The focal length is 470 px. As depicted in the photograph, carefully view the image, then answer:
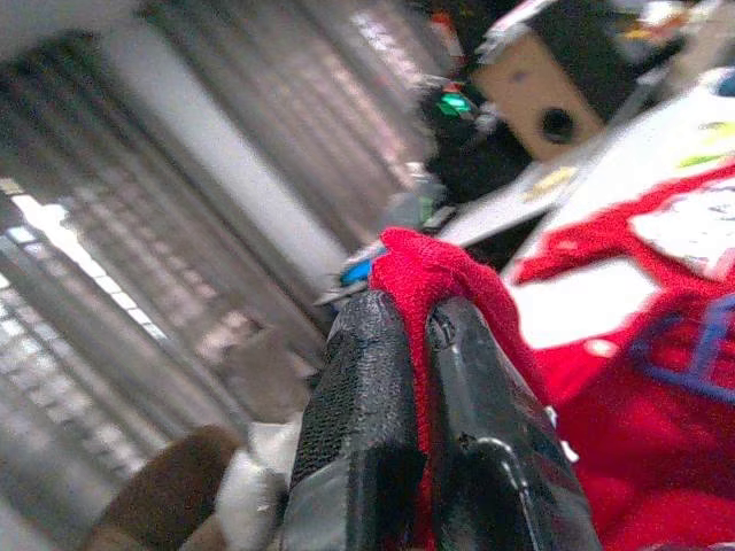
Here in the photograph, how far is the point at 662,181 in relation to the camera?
0.66 metres

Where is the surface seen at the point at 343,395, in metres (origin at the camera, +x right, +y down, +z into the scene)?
(-0.004, 0.016, 0.063)

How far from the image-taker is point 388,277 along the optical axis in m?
0.09

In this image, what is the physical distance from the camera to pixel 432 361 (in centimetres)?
7.1

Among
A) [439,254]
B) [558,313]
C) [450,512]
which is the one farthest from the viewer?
[558,313]

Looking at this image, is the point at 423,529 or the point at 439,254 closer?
the point at 423,529

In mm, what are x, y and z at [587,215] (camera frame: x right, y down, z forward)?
(383, -107, 826)

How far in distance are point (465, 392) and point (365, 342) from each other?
1.6 cm

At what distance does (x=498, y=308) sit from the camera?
108 mm

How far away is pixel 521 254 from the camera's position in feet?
2.88

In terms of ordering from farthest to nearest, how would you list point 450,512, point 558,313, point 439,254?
point 558,313 → point 439,254 → point 450,512

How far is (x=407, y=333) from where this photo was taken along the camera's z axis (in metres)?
0.07

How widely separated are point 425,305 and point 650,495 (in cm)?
23.8

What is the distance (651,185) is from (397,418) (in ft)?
2.51

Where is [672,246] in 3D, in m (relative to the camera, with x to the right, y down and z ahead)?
(0.327, -0.032, 0.505)

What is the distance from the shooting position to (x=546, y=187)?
110.1 cm

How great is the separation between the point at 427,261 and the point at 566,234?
0.73 m

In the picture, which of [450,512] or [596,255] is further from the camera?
[596,255]

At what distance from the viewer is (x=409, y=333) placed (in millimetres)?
77

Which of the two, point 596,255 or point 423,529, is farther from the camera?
point 596,255

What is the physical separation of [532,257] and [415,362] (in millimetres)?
782

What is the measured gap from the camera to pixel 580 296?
0.62 meters
